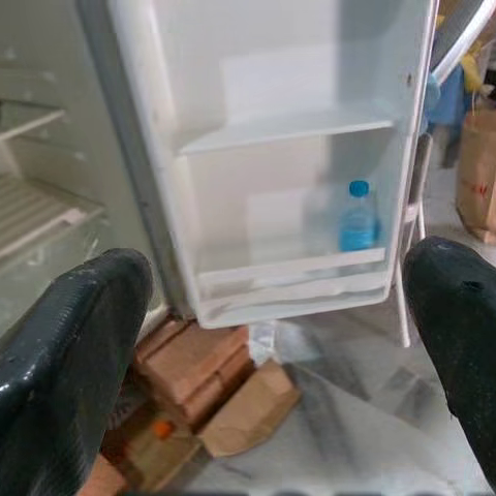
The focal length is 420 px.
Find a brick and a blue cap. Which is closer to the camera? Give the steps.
Brick: at (181, 366), depth ≈ 84.0 cm
Blue cap: at (358, 186), depth ≈ 66.1 cm
Comparison: 66.1 < 84.0
Closer to the camera: blue cap
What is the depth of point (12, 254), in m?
0.670
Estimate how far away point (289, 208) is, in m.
0.729
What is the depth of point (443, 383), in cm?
8.5
